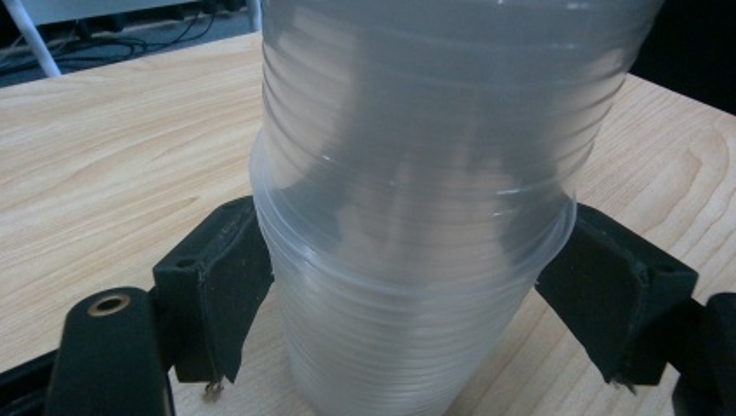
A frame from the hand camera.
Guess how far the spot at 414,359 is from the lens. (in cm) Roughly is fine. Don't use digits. Eight centimetres.
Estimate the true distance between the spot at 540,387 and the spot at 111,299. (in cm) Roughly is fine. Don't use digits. Fifteen centimetres.
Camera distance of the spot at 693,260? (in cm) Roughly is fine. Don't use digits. Twenty centimetres.
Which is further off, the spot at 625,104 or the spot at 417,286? The spot at 625,104.
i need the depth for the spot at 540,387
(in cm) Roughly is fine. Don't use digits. Fifteen centimetres.
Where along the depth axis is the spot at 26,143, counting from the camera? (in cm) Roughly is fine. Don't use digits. Twenty-three centimetres.
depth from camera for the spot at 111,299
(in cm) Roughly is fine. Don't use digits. Six centimetres.
